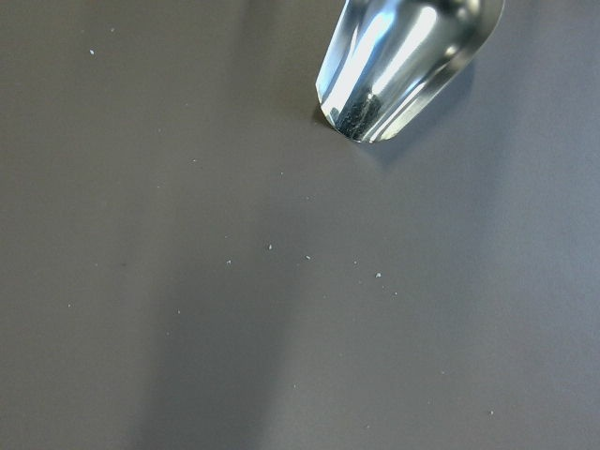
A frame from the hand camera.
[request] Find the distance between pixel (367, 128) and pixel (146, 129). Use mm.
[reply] 166
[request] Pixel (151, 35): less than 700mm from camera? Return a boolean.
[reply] true
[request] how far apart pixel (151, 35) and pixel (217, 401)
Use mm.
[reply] 280
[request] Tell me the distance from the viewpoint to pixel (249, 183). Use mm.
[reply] 322
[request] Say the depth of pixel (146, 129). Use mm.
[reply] 329
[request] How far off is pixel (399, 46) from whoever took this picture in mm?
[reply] 300
